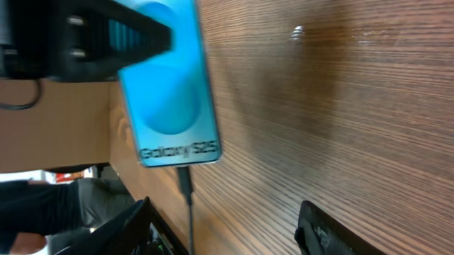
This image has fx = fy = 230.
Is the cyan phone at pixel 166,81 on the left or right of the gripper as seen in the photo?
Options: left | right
left

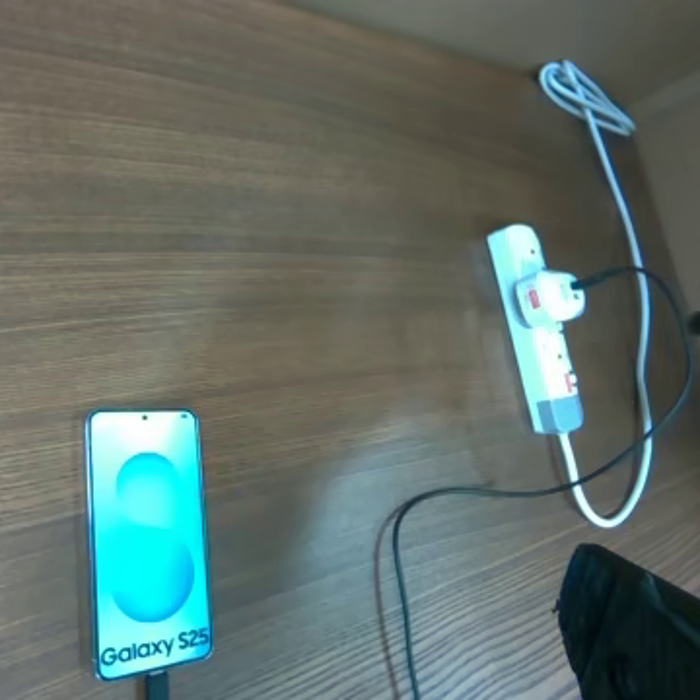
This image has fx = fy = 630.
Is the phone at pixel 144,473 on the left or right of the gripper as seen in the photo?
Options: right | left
left

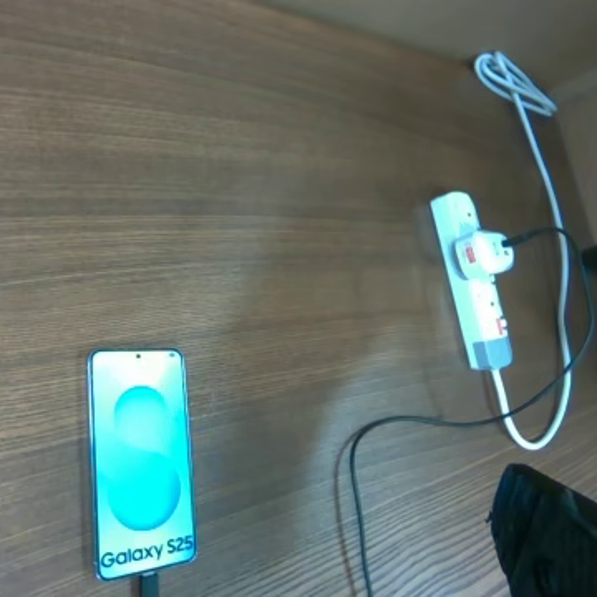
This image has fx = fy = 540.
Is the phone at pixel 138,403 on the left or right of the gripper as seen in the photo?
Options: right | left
left

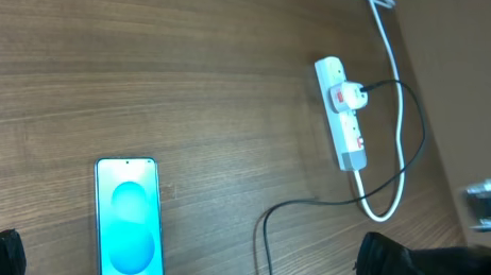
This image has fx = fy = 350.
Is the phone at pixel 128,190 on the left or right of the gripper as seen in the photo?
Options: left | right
left

